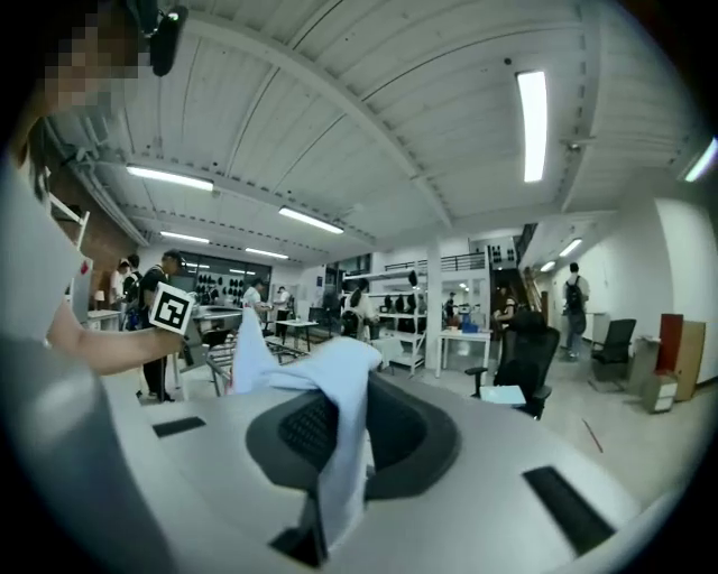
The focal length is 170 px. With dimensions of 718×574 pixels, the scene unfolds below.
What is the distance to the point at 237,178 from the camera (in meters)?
1.885

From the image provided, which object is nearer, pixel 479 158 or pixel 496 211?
pixel 479 158

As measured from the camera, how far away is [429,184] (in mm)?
2009

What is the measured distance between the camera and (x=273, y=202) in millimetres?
2364

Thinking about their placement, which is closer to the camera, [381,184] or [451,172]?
[451,172]

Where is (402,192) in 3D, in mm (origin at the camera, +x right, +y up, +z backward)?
(626, 1513, -2352)

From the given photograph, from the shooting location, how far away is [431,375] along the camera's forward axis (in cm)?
264.9

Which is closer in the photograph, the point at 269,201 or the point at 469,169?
the point at 469,169

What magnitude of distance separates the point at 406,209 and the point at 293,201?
2.019 metres

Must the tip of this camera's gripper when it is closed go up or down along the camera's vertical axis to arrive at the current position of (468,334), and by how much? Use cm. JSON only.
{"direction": "down", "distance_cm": 65.7}

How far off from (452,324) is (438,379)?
1.018 meters

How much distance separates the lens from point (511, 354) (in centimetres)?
110.3

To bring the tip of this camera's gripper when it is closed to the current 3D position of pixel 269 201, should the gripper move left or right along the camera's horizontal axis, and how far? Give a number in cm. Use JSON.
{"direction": "left", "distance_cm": 146.4}

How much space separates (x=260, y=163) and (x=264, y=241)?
303.0cm

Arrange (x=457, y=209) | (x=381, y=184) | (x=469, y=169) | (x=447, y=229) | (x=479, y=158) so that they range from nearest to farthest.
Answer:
(x=479, y=158) < (x=469, y=169) < (x=381, y=184) < (x=457, y=209) < (x=447, y=229)

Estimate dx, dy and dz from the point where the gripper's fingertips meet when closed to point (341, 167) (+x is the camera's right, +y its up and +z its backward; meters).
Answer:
(-0.253, 1.644, -1.789)

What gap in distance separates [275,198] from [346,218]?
1.409 metres

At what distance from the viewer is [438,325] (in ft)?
10.050

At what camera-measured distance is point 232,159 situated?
151.5 centimetres

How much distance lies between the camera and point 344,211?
3015mm

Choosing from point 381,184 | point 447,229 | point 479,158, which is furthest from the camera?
point 447,229

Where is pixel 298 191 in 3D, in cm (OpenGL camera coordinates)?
(-99.9, 157.8, -236.7)

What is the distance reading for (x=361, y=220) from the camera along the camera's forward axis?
11.018 feet

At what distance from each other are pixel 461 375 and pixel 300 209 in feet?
13.572

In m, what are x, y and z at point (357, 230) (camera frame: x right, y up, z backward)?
(-0.102, 1.400, -3.817)

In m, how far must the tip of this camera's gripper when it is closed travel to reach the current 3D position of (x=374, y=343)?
2.331

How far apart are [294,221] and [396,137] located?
268.3 centimetres
